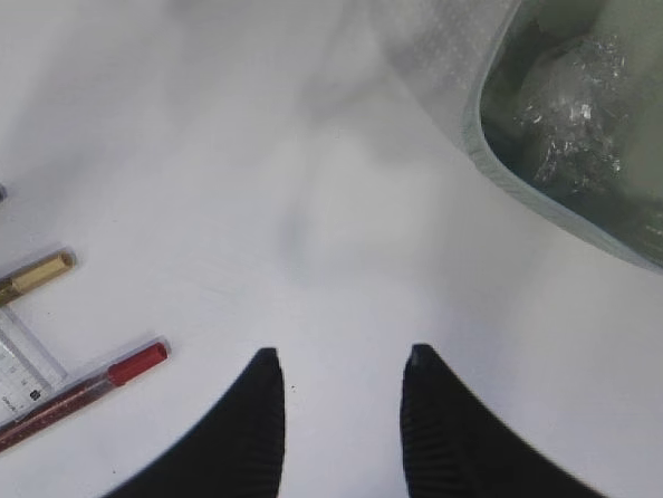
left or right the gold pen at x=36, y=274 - Left
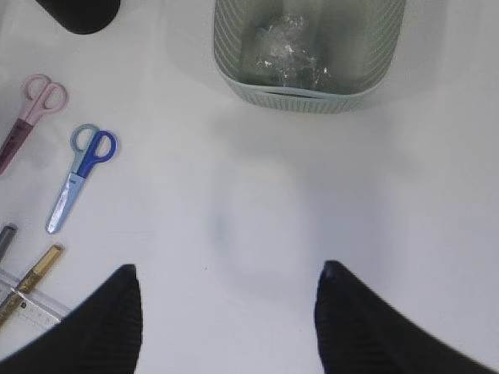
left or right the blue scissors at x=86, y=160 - Left
